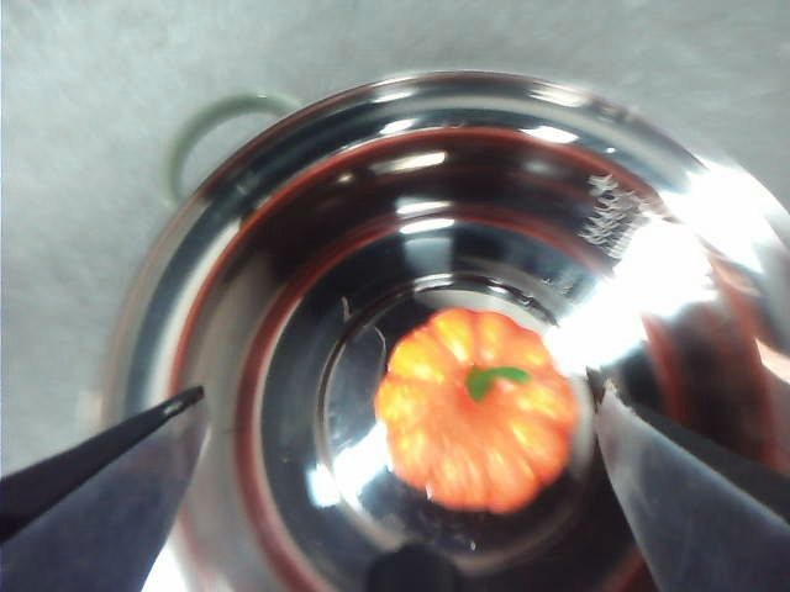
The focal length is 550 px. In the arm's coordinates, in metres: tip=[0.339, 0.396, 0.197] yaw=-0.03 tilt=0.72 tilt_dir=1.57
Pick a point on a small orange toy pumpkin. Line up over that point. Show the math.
Small orange toy pumpkin: pixel (480, 411)
Where the gripper would land: (407, 433)
Error right in the picture ≈ 0.026 m
Error up in the picture ≈ 0.008 m
Picture right, in the arm's axes = (cos(yaw), sin(yaw)) = (cos(-0.03), sin(-0.03)) = (1.000, -0.030)
Picture up, in the arm's axes = (-sin(yaw), cos(yaw)) = (0.030, 1.000)
Move = error right × picture right + error up × picture up = 0.026 × (1.000, -0.030) + 0.008 × (0.030, 1.000) = (0.026, 0.007) m
New position = tip + move = (0.339, 0.396) + (0.026, 0.007) = (0.365, 0.403) m
Distance to move = √(0.026² + 0.007²) = 0.027 m
Lined up before moving (within 0.02 m)? 0.027 ≥ 0.02, so no
